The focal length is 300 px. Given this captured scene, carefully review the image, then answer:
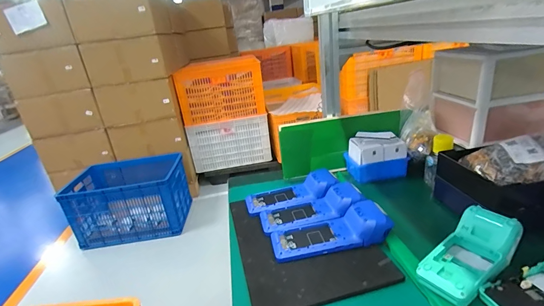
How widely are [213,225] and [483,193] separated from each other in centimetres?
179.8

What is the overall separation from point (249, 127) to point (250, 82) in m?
0.36

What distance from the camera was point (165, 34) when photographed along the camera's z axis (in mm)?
2283

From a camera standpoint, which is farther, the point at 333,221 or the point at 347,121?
the point at 347,121

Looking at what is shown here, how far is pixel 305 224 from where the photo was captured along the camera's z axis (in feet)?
2.06

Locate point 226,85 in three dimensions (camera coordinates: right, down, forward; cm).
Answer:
(-34.7, -51.1, 230.1)

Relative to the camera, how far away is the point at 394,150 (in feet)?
2.47

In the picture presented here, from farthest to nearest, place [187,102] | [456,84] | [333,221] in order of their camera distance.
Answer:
[187,102] > [456,84] > [333,221]

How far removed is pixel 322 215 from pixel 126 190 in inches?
64.62

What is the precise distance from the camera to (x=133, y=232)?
2.07 metres

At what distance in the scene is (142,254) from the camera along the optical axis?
6.888ft

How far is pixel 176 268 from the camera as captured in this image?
2.14 meters

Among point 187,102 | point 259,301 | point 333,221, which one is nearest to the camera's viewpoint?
point 259,301

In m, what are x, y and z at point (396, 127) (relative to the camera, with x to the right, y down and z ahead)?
(0.343, -0.071, 0.834)

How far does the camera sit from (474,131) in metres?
0.65

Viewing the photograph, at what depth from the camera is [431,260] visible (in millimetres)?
471

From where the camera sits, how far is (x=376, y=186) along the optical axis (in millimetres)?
772

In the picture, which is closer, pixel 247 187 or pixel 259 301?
pixel 259 301

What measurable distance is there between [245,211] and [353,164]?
0.32m

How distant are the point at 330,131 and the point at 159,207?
160.3 cm

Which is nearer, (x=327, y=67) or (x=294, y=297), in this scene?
(x=294, y=297)

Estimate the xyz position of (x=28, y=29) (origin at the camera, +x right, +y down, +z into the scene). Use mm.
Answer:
(-1705, -864, 2127)

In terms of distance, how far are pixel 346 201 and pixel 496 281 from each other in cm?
27.2
